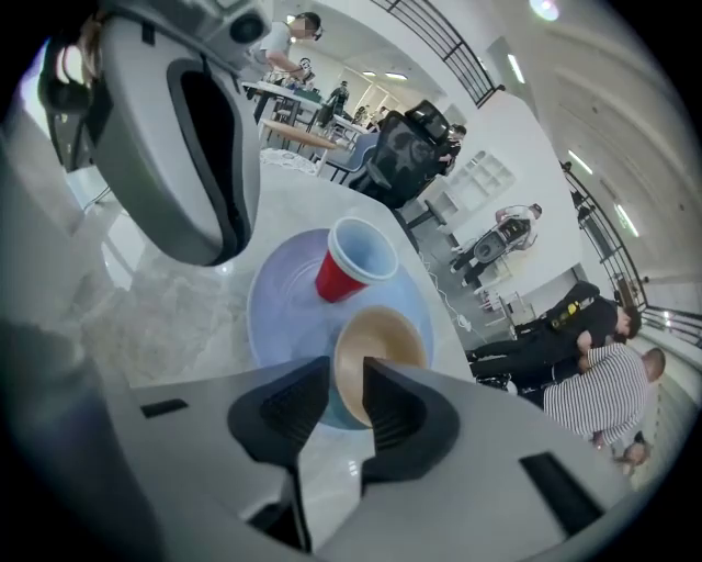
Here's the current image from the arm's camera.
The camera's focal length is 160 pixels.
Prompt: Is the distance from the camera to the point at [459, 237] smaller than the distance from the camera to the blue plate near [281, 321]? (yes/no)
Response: No.

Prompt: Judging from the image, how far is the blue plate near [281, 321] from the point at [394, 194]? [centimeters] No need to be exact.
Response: 123

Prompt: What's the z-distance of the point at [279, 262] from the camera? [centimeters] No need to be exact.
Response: 18

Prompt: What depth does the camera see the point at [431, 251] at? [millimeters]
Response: 2356

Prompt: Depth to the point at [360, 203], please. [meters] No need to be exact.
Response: 0.39

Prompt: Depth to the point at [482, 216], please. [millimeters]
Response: 2760

